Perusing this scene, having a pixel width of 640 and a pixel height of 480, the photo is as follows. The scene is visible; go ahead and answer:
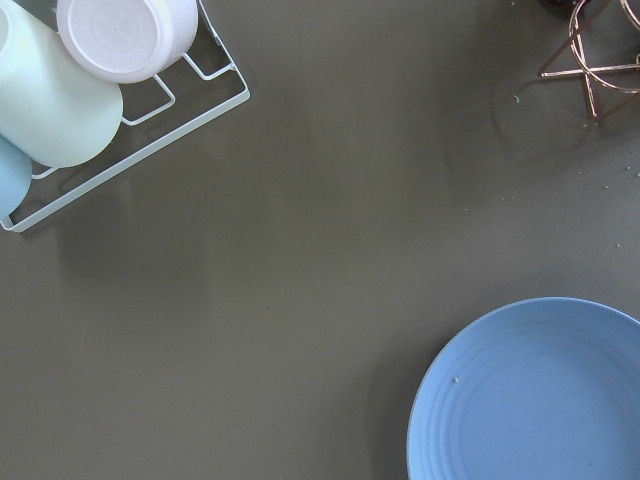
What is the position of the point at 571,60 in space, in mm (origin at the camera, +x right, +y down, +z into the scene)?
(220, -160, 406)

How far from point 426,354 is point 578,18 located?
0.324 metres

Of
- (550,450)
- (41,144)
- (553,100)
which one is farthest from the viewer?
(553,100)

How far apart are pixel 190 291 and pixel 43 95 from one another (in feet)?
0.594

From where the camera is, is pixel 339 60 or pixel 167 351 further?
pixel 339 60

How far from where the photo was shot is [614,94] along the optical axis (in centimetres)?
40.2

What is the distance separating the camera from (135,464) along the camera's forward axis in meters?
0.369

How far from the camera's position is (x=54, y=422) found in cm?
37.3

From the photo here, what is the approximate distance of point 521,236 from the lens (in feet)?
1.275

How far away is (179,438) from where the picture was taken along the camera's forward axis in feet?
1.218

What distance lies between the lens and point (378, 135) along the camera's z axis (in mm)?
399

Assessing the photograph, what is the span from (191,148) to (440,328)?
259 mm

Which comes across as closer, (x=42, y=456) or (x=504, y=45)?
(x=42, y=456)

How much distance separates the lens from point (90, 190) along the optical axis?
1.300ft

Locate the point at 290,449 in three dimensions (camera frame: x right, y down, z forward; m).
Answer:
(-0.024, 0.164, 0.370)

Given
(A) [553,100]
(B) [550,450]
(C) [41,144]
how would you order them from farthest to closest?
(A) [553,100] → (B) [550,450] → (C) [41,144]

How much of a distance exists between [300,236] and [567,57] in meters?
0.282

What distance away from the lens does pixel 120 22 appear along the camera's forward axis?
0.809ft

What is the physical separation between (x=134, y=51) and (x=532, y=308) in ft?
1.068

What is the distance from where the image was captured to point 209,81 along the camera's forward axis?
0.405 meters

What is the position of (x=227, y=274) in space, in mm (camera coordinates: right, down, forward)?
(-77, 26, 386)

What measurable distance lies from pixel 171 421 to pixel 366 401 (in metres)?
0.157

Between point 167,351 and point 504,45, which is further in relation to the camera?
point 504,45
